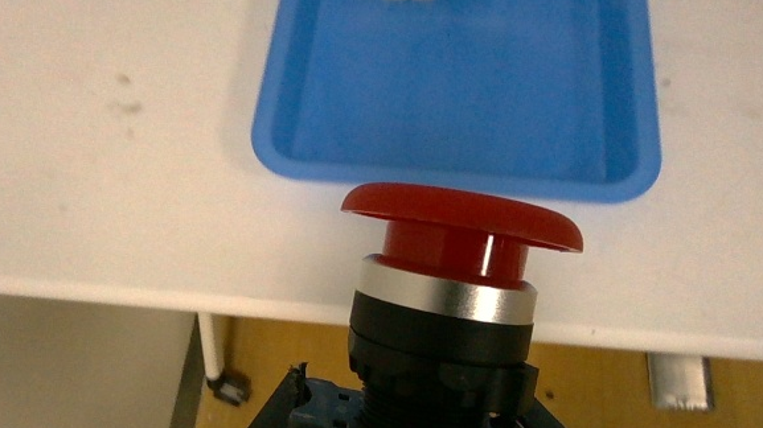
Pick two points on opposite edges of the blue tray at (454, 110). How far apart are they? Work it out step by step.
Real size ~ 26.9 cm
Edge pixels: (265, 70), (652, 70)
Size in pixels = 652 - 265 = 387 px
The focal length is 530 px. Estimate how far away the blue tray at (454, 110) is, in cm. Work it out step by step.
Distance = focal length * real size / size in pixels = 530 * 26.9 / 387 = 36.8 cm
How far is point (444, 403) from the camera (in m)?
0.08
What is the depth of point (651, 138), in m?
0.34
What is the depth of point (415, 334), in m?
0.08
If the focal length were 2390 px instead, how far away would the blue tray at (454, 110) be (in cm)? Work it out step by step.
Distance = focal length * real size / size in pixels = 2390 * 26.9 / 387 = 166.1 cm
